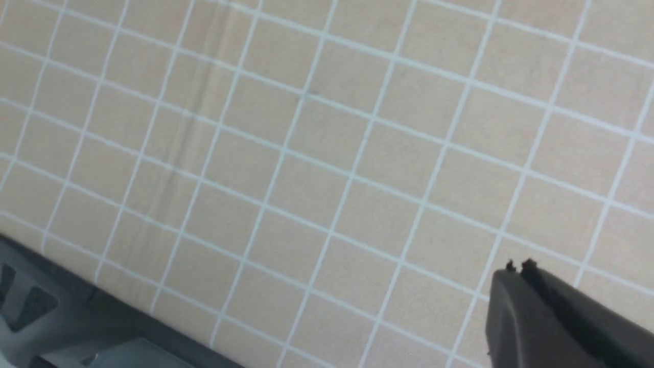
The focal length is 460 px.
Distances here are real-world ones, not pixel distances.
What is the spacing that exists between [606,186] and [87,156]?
33.9 centimetres

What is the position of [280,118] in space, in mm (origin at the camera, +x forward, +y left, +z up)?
(305, 37, 49)

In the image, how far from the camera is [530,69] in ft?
0.90

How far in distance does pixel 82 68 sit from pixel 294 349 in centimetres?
24.7

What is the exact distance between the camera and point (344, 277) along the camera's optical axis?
295 mm

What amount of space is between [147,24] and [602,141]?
11.88 inches

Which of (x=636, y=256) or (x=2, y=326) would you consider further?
(x=2, y=326)

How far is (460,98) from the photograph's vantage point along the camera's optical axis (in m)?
0.28

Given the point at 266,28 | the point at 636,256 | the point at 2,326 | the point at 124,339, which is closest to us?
the point at 636,256

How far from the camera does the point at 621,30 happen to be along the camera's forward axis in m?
0.27

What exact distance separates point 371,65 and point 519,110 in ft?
0.31

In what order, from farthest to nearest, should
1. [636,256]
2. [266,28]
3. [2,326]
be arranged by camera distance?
[2,326], [266,28], [636,256]

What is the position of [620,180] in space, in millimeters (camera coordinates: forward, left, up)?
(265, -161, 7)

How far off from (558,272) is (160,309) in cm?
25.7

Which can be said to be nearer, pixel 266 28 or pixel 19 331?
pixel 266 28

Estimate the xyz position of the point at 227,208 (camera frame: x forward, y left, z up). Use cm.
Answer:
(31.1, 7.3, -1.1)

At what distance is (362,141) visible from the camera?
29.4 centimetres

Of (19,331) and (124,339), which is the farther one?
(124,339)

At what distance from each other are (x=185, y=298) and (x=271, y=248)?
0.232 feet

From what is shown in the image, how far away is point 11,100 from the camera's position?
0.34 meters

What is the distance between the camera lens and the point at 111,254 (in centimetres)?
32.8

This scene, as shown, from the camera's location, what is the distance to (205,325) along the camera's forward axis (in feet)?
1.03

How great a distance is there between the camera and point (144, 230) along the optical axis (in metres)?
0.32
